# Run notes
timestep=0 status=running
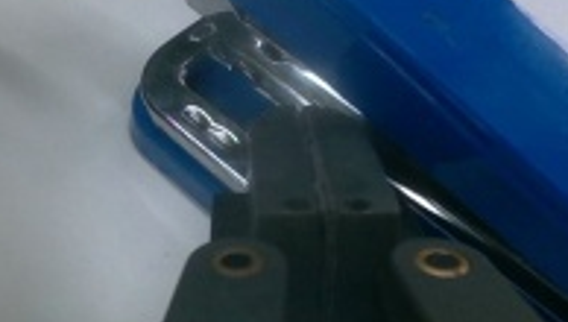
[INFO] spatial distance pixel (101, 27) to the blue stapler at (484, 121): 11 centimeters
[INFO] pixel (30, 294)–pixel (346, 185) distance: 7 centimeters
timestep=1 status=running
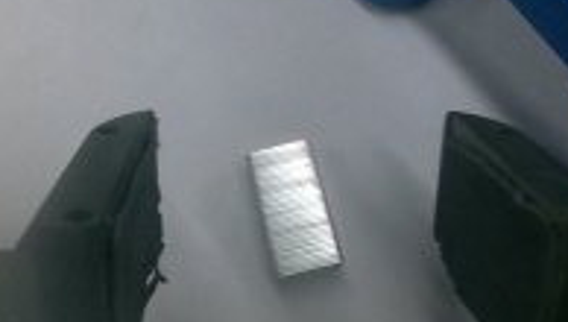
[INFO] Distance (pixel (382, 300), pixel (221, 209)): 3 centimeters
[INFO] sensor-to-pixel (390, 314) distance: 12 centimeters
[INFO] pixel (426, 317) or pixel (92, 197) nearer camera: pixel (92, 197)
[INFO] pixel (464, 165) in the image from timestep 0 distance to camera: 9 centimeters
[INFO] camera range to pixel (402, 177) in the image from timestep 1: 13 centimeters
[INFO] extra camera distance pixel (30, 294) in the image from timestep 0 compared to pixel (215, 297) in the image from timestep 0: 6 centimeters
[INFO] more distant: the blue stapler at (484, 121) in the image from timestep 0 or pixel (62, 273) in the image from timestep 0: pixel (62, 273) in the image from timestep 0
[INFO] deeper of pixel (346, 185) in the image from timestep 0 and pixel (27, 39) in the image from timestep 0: pixel (27, 39) in the image from timestep 0
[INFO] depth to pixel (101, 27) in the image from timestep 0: 17 centimeters
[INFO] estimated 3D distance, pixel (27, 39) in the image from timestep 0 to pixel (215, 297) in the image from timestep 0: 13 centimeters
